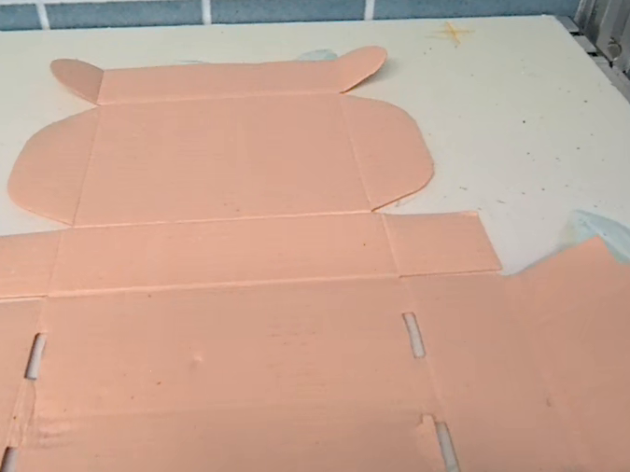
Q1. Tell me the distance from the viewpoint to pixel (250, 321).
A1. Estimated at 25.5 centimetres.

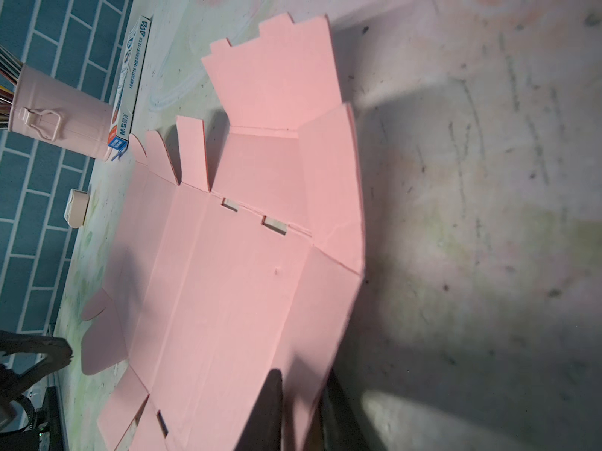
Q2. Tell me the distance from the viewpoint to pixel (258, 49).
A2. Estimated at 11.5 centimetres.

